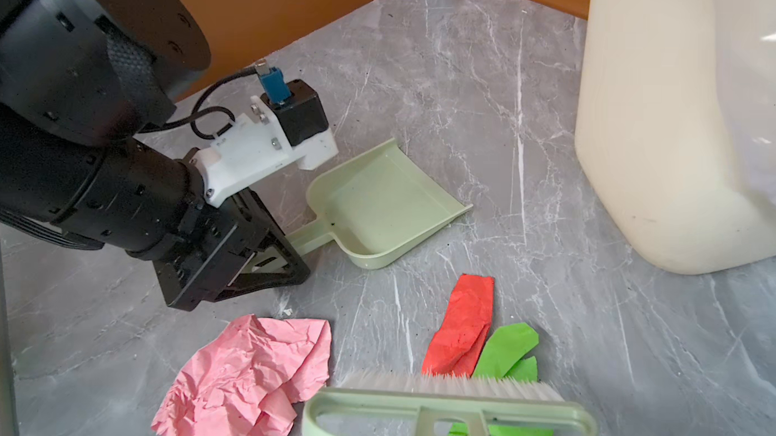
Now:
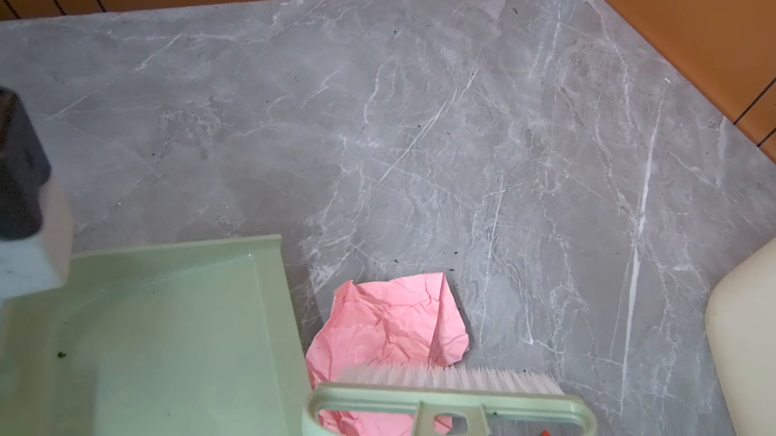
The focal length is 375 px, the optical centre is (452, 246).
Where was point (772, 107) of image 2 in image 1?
out of view
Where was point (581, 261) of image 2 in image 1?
[477, 161]
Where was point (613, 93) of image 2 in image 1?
[481, 39]
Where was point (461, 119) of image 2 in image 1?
[365, 107]
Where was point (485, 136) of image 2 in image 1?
[386, 110]
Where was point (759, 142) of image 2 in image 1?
hidden
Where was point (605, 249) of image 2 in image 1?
[494, 147]
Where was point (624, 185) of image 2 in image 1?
[501, 98]
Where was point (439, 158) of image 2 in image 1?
[355, 138]
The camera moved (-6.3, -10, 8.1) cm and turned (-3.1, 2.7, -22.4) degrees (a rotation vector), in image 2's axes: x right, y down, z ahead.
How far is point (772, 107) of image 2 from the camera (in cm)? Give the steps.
Same point in image 1: out of view, so can't triangulate
Depth by eye ≈ 42.6 cm
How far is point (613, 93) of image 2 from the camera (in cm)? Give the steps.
Same point in image 1: (481, 39)
Lens distortion: small, but non-square pixels can throw off triangulation
Depth by eye ≈ 42.8 cm
